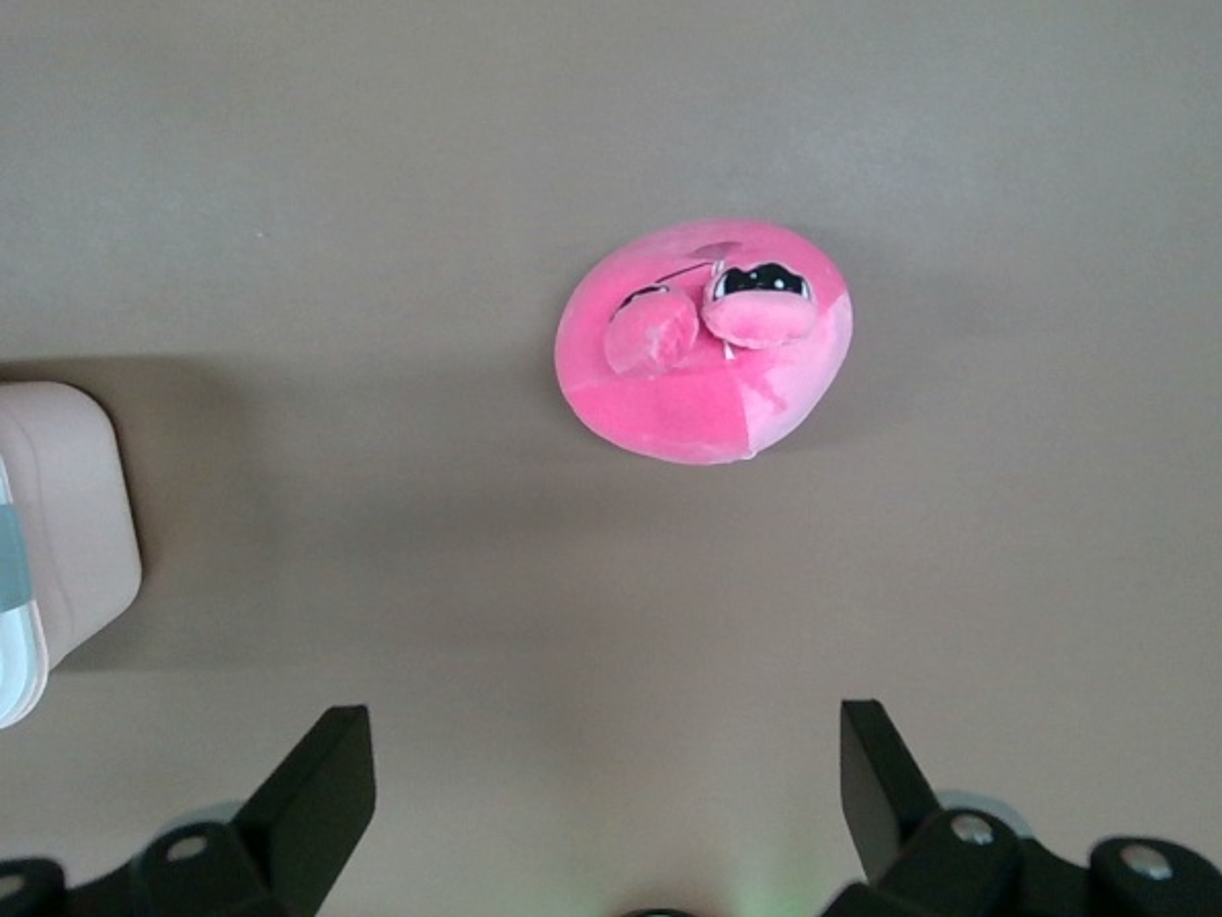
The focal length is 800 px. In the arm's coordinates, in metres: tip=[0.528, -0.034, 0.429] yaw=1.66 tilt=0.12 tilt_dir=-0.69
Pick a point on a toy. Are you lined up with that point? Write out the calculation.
Toy: pixel (704, 337)
Spot straight below the gripper: (682, 424)
Gap right in the picture ≈ 0.013 m
Gap up in the picture ≈ 0.053 m
Picture right, in the arm's axes = (cos(yaw), sin(yaw)) = (cos(1.66), sin(1.66)) = (-0.089, 0.996)
Picture up, in the arm's axes = (-sin(yaw), cos(yaw)) = (-0.996, -0.089)
Move = gap right · picture right + gap up · picture up = 0.013 · (-0.089, 0.996) + 0.053 · (-0.996, -0.089) = (-0.054, 0.008) m
New position = tip + move = (0.528, -0.034) + (-0.054, 0.008) = (0.474, -0.026) m
Length of the move = √((-0.054)² + 0.008²) = 0.055 m
Lined up (within 0.02 m)? 0.055 ≥ 0.02, so no
